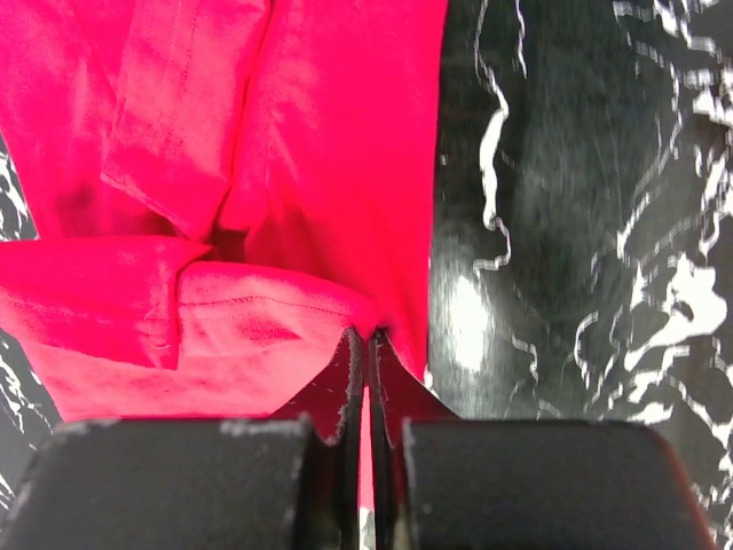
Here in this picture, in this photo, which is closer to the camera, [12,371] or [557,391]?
[557,391]

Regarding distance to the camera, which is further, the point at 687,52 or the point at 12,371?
the point at 12,371

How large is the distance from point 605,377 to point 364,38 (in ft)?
0.630

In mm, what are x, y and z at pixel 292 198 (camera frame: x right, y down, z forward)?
(-35, -36, 198)

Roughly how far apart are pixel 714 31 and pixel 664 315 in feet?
0.377

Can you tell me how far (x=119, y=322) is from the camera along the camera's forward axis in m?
0.189

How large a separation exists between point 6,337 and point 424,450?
351 mm

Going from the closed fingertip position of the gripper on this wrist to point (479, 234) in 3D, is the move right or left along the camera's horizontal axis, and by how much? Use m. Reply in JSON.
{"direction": "right", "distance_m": 0.051}

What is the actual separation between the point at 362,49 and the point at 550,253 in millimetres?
119

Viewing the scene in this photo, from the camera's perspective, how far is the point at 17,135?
22.2 centimetres

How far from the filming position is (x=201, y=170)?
19.9 cm

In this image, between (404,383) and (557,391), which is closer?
(404,383)

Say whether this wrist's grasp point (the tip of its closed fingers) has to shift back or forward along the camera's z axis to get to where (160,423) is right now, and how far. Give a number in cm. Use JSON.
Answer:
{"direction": "back", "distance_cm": 11.5}

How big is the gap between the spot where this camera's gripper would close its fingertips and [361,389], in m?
0.053

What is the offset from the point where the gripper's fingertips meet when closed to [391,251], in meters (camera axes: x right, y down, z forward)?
(0.011, -0.032, 0.051)

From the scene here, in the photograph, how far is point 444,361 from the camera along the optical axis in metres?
0.235

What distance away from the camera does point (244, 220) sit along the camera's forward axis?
206 millimetres

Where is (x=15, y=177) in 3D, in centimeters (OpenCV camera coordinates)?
(-19.1, -5.5, 23.8)

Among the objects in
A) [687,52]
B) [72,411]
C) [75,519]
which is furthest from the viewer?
[72,411]

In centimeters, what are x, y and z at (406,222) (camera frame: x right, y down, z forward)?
(1.5, -2.5, 19.7)

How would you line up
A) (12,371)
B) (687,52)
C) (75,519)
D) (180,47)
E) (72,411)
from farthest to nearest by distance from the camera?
(12,371)
(72,411)
(180,47)
(687,52)
(75,519)

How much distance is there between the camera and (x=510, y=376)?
0.231m

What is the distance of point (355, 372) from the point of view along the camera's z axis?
0.104m

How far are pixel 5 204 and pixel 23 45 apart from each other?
9.0 centimetres

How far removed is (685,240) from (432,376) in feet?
0.435

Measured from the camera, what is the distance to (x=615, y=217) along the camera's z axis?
0.626 feet

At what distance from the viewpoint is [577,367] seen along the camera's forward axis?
8.75 inches
